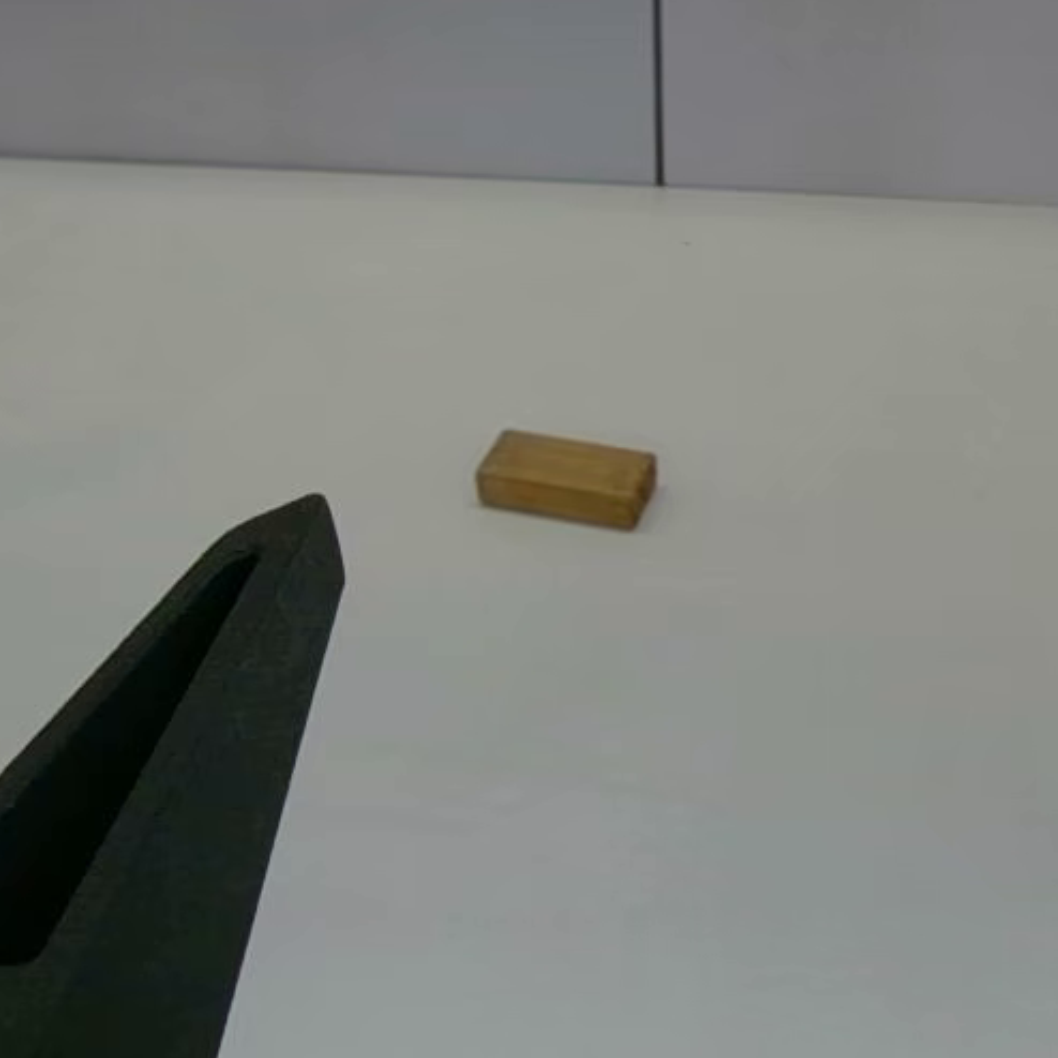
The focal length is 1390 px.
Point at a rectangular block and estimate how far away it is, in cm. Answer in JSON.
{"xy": [566, 478], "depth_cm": 48.0}
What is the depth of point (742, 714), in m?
0.417
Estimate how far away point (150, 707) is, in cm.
9.5
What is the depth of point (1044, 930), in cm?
35.8
